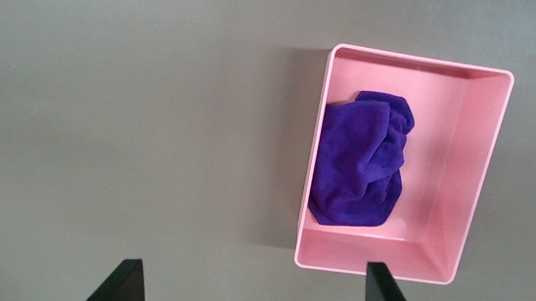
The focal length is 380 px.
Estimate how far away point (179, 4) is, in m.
0.550
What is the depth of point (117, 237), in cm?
64.4
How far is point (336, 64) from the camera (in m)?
0.579
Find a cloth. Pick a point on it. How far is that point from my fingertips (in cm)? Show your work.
Where the fingertips would meet: pixel (259, 270), depth ~ 16.4 cm
Cloth: pixel (356, 180), depth ~ 59.2 cm
Forward = object depth - fingertip depth = 59.2 - 16.4 = 42.8 cm
Right of the fingertips ~ 12.4 cm
Down from the fingertips ~ 1.5 cm
Distance = sqrt(forward**2 + right**2 + down**2) = sqrt(42.8**2 + 12.4**2 + 1.5**2) = 44.6 cm
